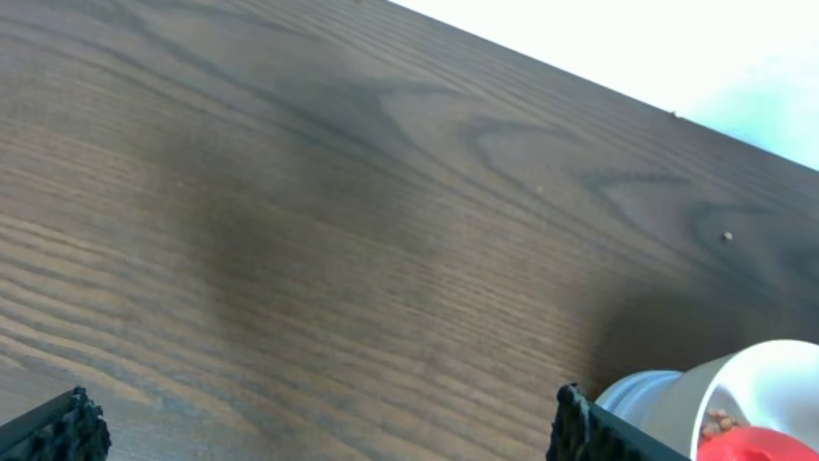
Estimate the distance between the camera and the round red plastic scoop at pixel (x=758, y=458). Give it in millimeters.
Answer: 268 mm
Move the jaws to point at the round red plastic scoop at pixel (x=758, y=458): how far each way, in millimeters?
Answer: right: 224 mm / down: 146 mm
